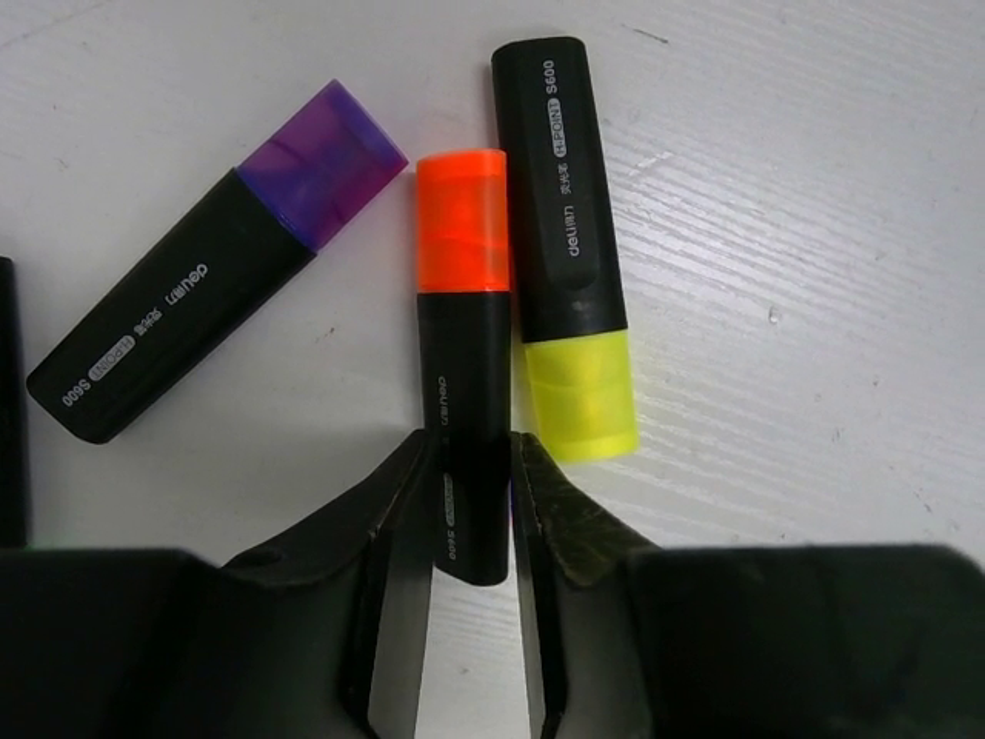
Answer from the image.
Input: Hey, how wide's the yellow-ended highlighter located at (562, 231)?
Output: Around 0.025 meters across.
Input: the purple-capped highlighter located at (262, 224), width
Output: I'd estimate 0.026 meters.
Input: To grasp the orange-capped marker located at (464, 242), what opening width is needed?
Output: About 0.021 meters.
